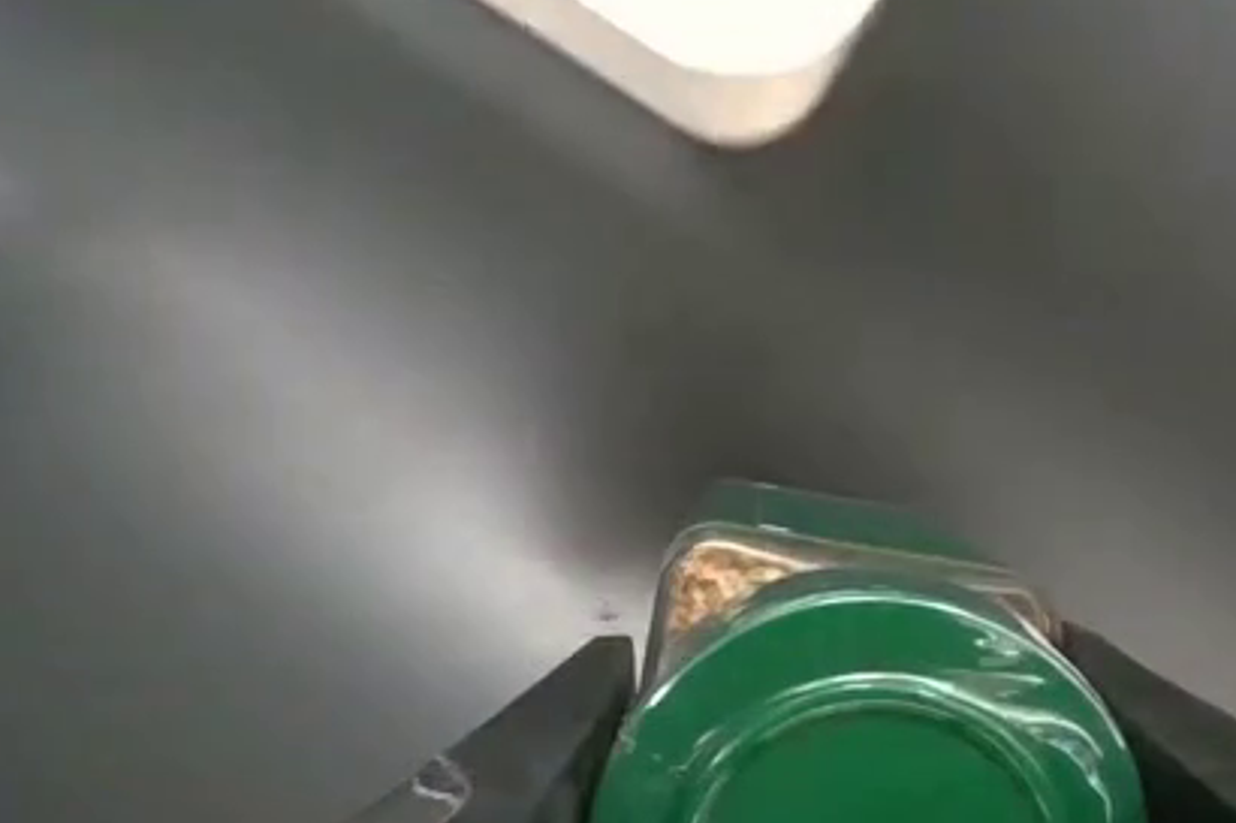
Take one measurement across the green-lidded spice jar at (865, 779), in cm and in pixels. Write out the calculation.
Real size ≈ 4.3 cm
Edges: (601, 779), (1138, 779)
Apparent size = 1138 − 601 = 537 px
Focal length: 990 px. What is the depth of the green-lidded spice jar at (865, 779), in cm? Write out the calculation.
Depth = focal length × real size ÷ apparent size = 990 × 4.3 ÷ 537 = 7.9 cm
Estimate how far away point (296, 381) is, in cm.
23.6
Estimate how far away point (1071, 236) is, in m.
0.233
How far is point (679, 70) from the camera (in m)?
0.223
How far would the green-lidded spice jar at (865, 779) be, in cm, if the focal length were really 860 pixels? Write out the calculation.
Depth = focal length × real size ÷ apparent size = 860 × 4.3 ÷ 537 = 6.9 cm
